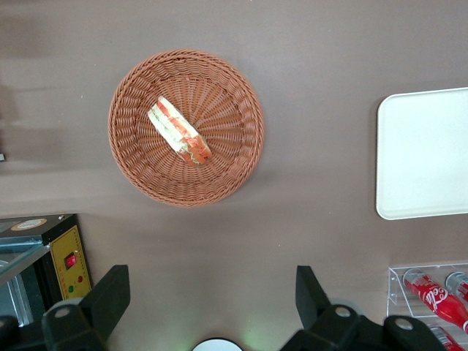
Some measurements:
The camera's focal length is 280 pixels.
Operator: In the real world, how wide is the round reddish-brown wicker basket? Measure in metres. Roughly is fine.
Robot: Approximately 0.29 m
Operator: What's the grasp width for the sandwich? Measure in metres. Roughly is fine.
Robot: Approximately 0.05 m
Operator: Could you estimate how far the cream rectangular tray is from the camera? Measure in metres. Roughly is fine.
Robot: Approximately 0.59 m
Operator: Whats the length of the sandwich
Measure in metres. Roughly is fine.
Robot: Approximately 0.14 m
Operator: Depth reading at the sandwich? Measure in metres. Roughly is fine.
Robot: Approximately 0.47 m
